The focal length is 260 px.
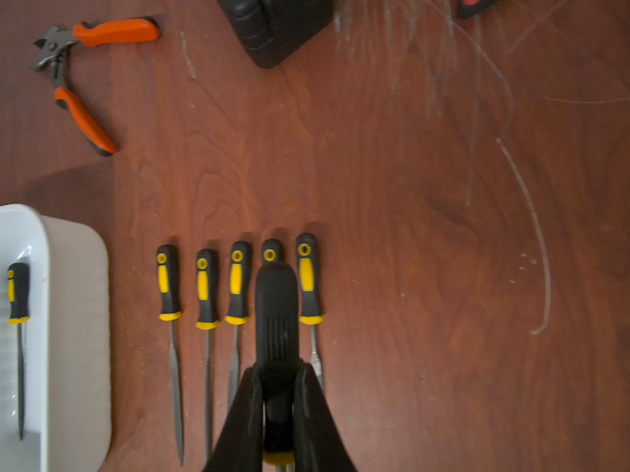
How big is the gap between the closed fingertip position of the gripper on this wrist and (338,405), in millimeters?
120

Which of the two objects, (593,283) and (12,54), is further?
(12,54)

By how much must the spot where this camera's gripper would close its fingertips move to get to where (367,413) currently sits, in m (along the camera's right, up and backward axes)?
(0.047, -0.064, -0.095)

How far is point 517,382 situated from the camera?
17.7 cm

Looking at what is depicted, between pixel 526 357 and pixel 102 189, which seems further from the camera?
pixel 102 189

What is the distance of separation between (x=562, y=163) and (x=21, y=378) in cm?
50.6

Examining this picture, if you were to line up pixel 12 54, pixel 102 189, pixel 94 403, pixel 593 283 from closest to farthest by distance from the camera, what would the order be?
pixel 593 283 < pixel 94 403 < pixel 102 189 < pixel 12 54

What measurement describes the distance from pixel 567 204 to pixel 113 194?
0.363 m

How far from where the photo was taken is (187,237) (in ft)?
0.744

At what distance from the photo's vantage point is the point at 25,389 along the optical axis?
0.823 ft

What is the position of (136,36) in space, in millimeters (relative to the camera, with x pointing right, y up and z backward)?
(-182, 190, -246)

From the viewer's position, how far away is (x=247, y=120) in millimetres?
222

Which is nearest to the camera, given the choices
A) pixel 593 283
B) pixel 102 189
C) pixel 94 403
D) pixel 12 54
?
pixel 593 283

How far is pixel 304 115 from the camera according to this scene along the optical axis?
0.698ft

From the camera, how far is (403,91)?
0.655ft

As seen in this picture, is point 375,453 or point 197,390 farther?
point 197,390

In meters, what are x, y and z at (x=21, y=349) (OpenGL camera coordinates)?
(-0.323, -0.117, -0.253)

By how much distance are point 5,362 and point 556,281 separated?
1.643ft

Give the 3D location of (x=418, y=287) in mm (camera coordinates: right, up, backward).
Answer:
(68, -32, -190)

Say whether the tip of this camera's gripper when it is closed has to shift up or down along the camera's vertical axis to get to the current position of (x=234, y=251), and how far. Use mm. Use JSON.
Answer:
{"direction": "up", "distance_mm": 38}

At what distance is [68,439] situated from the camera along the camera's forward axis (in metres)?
0.183

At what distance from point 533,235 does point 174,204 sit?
10.62 inches

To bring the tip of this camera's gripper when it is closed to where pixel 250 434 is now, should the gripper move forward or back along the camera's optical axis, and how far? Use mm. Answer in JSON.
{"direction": "back", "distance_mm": 32}

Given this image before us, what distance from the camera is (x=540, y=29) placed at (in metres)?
0.187

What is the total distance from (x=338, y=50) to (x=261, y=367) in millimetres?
219

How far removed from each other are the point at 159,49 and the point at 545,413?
1.323 ft

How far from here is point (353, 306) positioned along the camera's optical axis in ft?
0.645
